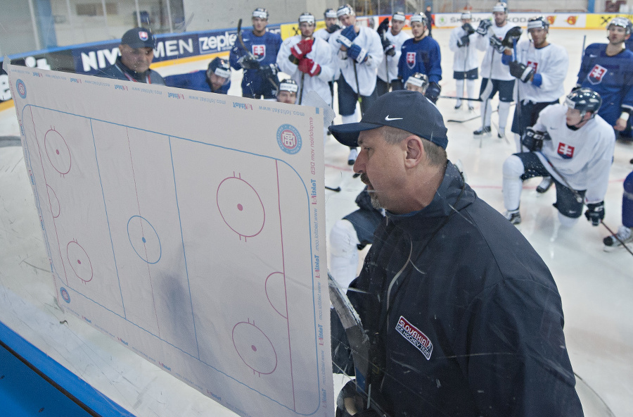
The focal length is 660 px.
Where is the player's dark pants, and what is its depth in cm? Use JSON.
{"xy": [561, 189], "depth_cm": 484.8}
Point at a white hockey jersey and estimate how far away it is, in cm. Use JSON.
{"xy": [577, 151], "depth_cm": 497.2}
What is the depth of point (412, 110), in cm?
189.2
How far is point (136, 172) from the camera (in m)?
2.003
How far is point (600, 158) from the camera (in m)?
4.860
